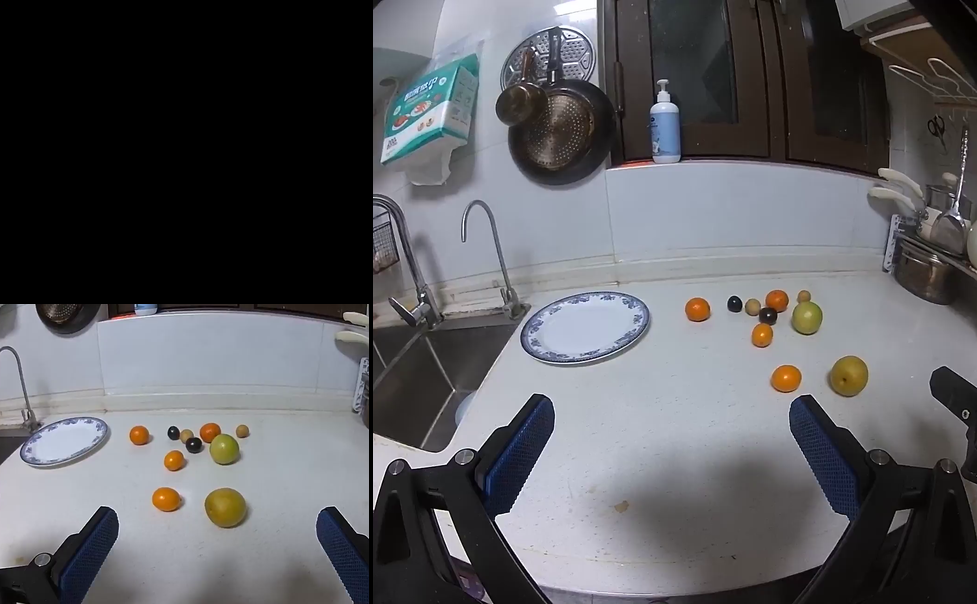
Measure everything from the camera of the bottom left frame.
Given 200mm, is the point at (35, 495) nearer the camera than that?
No.
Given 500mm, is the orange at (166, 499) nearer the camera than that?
Yes.
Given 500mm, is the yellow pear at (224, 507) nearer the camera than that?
Yes.
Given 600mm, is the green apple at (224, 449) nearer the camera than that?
Yes.
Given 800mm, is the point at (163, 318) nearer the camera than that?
Yes.
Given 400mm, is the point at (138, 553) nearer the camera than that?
Yes.
